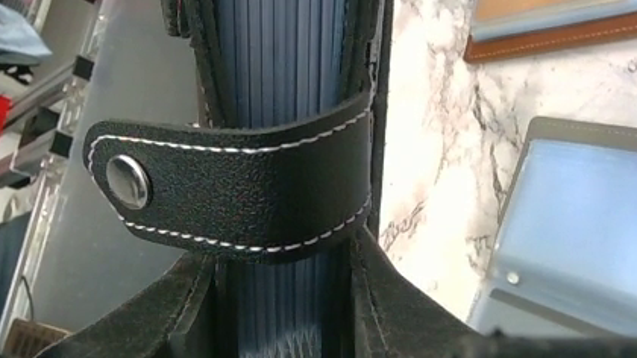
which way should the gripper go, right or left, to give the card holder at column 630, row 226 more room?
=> left
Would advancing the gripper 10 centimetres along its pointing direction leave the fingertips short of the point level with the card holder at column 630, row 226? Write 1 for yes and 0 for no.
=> 0
